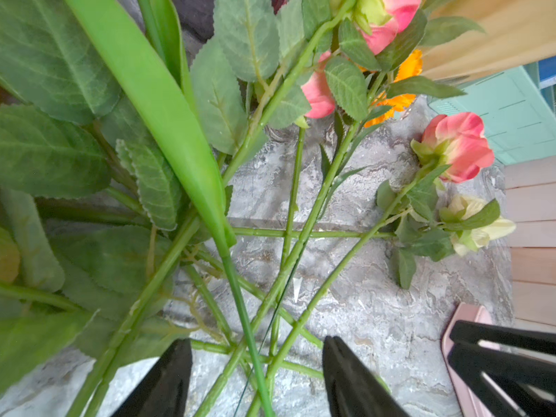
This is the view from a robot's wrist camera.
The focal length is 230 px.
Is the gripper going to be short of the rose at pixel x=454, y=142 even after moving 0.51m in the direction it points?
no
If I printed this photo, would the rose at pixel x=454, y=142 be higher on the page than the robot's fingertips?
Yes.
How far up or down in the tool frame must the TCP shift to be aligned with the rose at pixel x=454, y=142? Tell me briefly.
Move 0.035m up.
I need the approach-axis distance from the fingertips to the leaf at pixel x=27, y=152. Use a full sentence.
Moving straight along its axis, the tool tip reaches the level of the leaf at pixel x=27, y=152 after 0.023m.
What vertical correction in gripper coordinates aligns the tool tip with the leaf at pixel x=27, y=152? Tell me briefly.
Go 0.068m up.
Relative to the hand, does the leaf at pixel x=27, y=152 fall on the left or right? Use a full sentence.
Relative to the gripper, the leaf at pixel x=27, y=152 is on the left.
